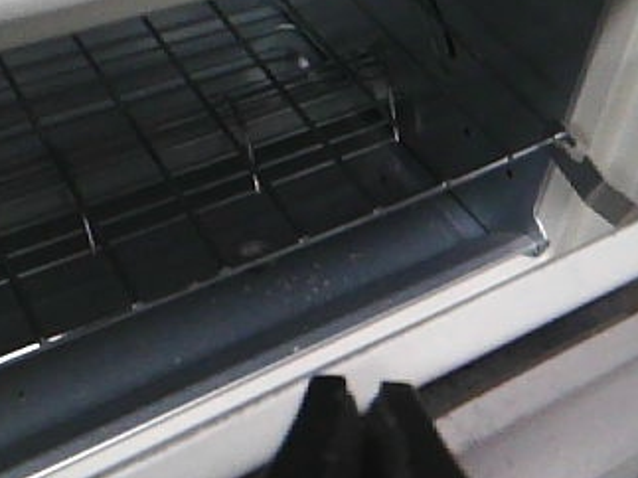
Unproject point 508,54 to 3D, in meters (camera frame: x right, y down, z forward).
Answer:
(0.061, -0.060, 0.309)

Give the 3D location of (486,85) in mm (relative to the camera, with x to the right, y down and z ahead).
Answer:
(56, -51, 318)

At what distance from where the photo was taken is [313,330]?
0.28 m

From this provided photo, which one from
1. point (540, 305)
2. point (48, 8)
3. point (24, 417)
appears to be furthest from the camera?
point (24, 417)

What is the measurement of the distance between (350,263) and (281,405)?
6.7 cm

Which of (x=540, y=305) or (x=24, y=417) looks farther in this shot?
(x=24, y=417)

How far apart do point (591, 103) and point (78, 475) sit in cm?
17.3

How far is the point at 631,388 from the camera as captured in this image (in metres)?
0.29

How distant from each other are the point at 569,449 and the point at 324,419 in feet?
0.65

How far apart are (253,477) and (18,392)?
0.07 meters

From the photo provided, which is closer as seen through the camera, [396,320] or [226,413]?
[226,413]

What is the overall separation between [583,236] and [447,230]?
0.04 meters

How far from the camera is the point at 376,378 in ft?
0.70

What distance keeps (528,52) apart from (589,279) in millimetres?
100

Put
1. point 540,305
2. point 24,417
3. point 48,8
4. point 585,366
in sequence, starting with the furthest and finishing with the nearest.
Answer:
point 585,366
point 24,417
point 540,305
point 48,8

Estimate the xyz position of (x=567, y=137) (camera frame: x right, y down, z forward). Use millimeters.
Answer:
(78, -32, 300)

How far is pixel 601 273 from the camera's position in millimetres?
230

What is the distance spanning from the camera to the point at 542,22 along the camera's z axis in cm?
28.9

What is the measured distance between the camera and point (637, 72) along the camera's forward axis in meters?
0.26

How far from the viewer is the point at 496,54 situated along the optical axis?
314mm

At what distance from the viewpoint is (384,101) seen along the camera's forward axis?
1.107 ft

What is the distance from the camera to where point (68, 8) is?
0.16 m
